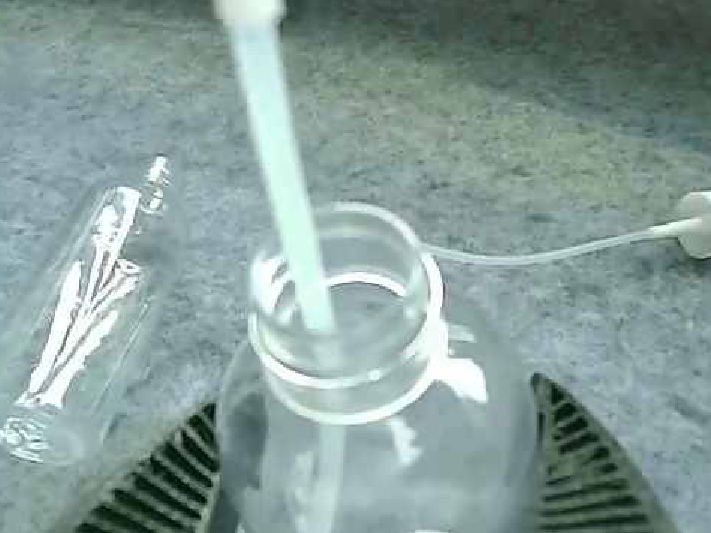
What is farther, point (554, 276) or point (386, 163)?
point (386, 163)

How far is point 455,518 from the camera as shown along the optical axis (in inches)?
3.73

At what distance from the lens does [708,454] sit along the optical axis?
19.3 centimetres

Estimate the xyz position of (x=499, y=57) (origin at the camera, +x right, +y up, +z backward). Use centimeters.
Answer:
(7.1, 10.3, -33.6)

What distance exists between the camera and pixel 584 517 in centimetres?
8.9

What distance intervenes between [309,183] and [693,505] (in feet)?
0.576

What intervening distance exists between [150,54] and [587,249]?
246 mm

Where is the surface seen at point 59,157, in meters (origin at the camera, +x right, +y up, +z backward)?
(-0.132, 0.049, -0.298)

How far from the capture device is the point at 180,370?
0.719ft

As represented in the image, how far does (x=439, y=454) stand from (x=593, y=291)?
159mm

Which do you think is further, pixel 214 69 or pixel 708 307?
pixel 214 69

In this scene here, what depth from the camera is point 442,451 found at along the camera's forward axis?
3.65 inches

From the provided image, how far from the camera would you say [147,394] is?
21.3 centimetres

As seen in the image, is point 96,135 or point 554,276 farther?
point 96,135

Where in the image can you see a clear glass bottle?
(371,454)

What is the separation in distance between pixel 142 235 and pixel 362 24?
179mm

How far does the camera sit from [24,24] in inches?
15.18

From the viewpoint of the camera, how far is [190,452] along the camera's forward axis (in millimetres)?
102
